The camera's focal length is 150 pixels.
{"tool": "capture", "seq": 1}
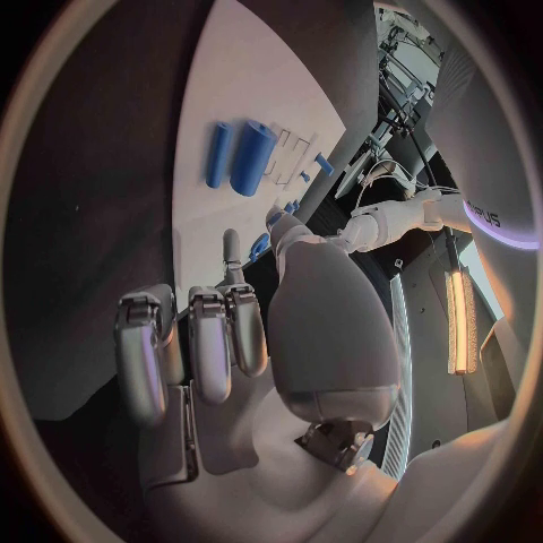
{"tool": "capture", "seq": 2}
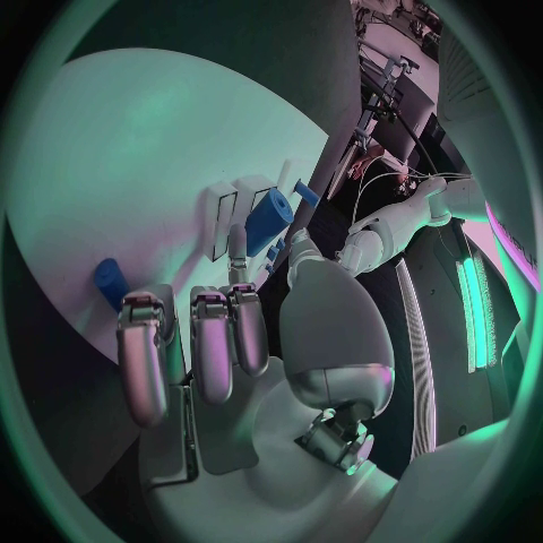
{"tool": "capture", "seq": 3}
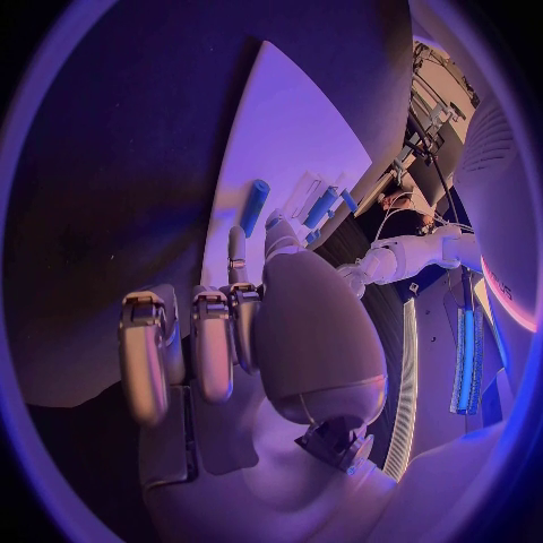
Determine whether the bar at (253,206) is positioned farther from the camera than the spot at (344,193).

no

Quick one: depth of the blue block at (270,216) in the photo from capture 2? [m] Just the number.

0.123

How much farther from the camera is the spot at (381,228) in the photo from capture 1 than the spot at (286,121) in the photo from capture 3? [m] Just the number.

0.273

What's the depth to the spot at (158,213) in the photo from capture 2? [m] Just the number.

0.072

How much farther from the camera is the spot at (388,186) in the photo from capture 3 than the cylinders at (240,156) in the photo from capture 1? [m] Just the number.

1.203

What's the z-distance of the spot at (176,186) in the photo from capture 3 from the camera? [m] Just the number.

0.082

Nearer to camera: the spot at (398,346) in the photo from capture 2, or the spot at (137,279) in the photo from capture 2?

spot at (137,279) in the photo from capture 2

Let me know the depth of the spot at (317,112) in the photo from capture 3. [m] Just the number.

0.098

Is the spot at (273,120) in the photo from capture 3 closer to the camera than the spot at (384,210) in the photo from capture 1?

yes

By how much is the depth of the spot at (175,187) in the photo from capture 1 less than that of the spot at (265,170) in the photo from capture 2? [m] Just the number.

0.029

